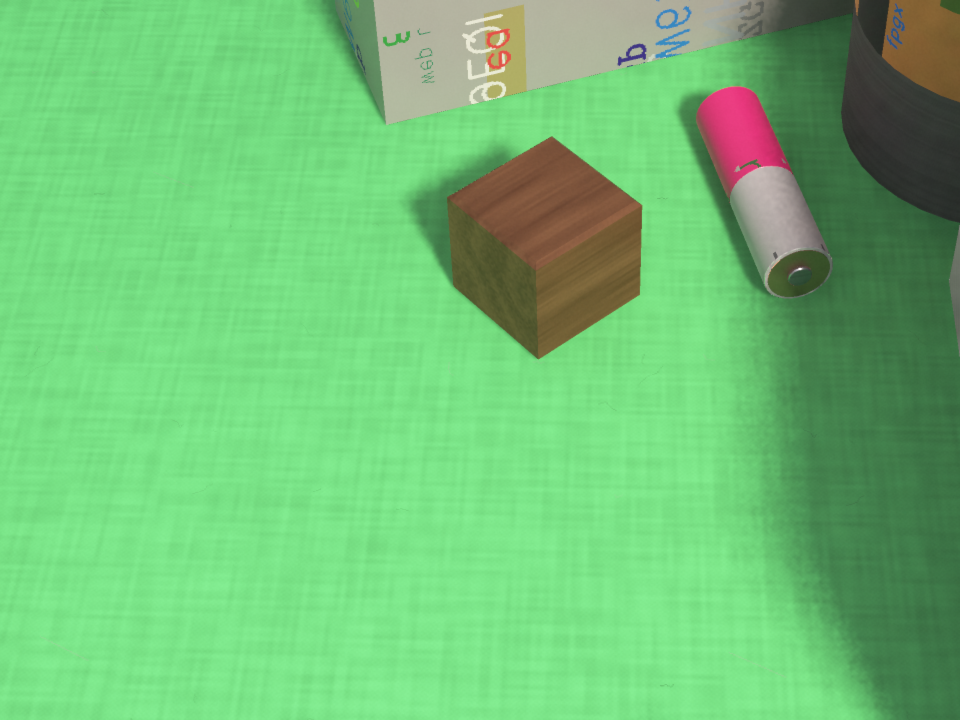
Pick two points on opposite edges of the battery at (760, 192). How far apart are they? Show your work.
Physical size ≈ 1.8 cm
Opposite edges: (731, 206), (794, 177)
Size in pixels = √((794 − 731)² + (206 − 177)²) = 69 px
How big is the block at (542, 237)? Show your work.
Physical size ≈ 4.7 cm
Opposite edges: (498, 168), (596, 322)
Size in pixels = √((596 − 498)² + (322 − 168)²) = 183 px
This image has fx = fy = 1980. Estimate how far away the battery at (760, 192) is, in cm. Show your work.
Depth = focal length × physical size ÷ size in pixels = 1980 × 1.8 ÷ 69 = 51.7 cm
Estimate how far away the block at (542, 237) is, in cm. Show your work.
Depth = focal length × physical size ÷ size in pixels = 1980 × 4.7 ÷ 183 = 50.9 cm
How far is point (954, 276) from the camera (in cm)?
50.5
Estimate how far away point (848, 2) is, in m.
0.584
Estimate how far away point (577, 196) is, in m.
0.490
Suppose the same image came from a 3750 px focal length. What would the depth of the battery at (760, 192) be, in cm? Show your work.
Depth = focal length × physical size ÷ size in pixels = 3750 × 1.8 ÷ 69 = 97.8 cm
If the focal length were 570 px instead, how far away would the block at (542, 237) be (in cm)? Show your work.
Depth = focal length × physical size ÷ size in pixels = 570 × 4.7 ÷ 183 = 14.6 cm
